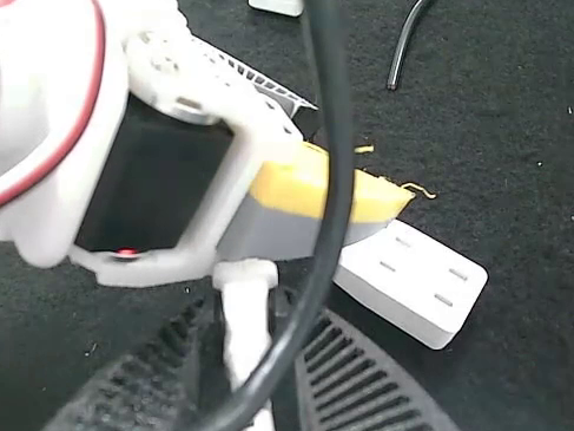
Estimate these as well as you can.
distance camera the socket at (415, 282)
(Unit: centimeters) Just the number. 18
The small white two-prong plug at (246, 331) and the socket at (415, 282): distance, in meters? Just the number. 0.08
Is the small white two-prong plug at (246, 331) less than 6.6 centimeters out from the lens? no
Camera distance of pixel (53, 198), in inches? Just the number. 4
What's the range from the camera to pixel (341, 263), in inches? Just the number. 7
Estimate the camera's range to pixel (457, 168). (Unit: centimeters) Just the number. 23
